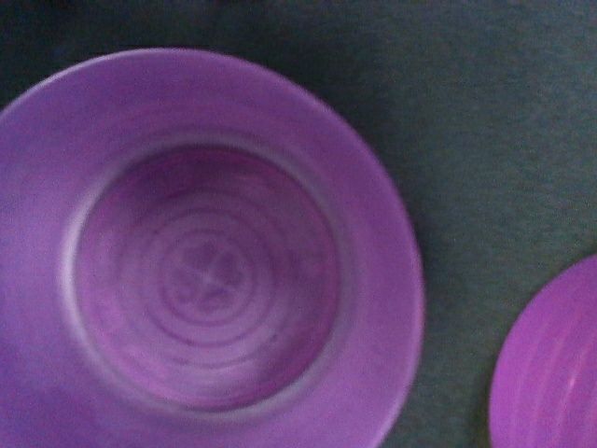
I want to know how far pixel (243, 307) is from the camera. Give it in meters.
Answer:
Pixel (243, 307) sits about 0.180 m away.
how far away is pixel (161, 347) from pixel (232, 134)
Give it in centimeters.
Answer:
approx 7.1 cm
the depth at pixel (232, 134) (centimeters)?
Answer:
It's roughly 17.3 cm from the lens.
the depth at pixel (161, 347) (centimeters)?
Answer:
About 18.0 cm.
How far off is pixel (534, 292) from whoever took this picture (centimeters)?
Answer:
Estimated at 18.0 cm.
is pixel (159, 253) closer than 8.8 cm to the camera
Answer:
No.
